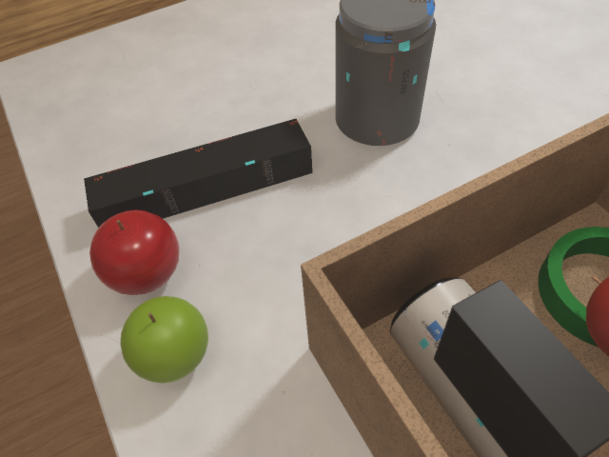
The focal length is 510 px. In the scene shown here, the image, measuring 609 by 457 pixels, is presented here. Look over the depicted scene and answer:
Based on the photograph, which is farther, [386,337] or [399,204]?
[399,204]

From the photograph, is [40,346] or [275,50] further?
[40,346]

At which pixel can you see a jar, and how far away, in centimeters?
(382, 68), 43.9 centimeters

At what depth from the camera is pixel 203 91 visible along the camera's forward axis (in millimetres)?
586

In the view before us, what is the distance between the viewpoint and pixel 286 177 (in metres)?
0.494

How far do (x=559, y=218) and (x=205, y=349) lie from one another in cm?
31.6

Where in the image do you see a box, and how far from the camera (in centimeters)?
(202, 173), 45.8 centimeters

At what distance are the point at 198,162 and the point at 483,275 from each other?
0.267 metres

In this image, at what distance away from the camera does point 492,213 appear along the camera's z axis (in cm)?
36.4

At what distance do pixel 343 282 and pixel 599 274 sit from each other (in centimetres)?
23.5

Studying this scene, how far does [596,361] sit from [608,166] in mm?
155

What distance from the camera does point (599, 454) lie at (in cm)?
33.8

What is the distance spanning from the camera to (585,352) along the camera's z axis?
1.244 ft

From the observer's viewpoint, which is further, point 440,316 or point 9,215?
point 9,215

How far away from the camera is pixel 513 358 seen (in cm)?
24.5

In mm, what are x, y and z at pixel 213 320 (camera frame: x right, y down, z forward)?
(-73, 74, 413)

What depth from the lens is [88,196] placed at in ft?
1.470

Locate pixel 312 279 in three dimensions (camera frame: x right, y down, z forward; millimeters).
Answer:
(5, 29, 292)

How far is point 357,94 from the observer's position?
47.1 cm
